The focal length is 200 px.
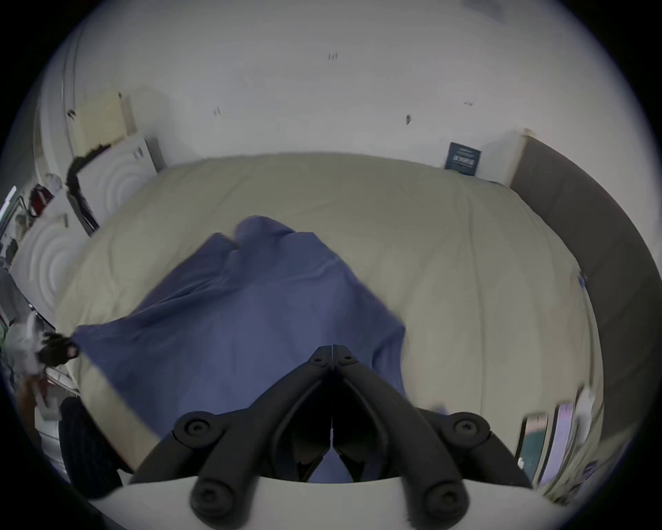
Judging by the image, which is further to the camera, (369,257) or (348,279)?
(369,257)

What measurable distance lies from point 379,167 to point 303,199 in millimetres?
358

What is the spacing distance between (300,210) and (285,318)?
27.0cm

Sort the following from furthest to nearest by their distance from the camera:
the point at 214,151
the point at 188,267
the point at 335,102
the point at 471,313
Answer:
the point at 214,151, the point at 335,102, the point at 188,267, the point at 471,313

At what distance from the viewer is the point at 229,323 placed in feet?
0.839

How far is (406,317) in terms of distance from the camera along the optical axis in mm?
266

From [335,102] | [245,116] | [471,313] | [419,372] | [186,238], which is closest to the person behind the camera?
[419,372]

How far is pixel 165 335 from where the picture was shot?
0.753ft

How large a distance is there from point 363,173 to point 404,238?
0.343 meters

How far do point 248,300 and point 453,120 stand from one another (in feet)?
3.386

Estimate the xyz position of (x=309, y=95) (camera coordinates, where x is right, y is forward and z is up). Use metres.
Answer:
(-0.100, 0.661, 0.766)

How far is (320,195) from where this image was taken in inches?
19.34

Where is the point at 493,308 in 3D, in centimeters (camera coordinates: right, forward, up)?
(28.9, 26.5, -7.8)

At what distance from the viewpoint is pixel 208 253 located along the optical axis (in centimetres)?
34.5

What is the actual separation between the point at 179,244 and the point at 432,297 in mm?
537

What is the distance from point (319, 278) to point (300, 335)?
98 millimetres

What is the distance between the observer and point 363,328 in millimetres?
255

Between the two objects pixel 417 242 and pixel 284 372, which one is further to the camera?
pixel 417 242

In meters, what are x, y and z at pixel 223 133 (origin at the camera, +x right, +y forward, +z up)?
(-0.606, 0.826, 0.741)

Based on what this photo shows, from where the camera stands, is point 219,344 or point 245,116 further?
point 245,116

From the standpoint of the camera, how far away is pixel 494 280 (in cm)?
30.2

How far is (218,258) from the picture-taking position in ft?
1.097

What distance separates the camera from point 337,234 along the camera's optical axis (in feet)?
1.250
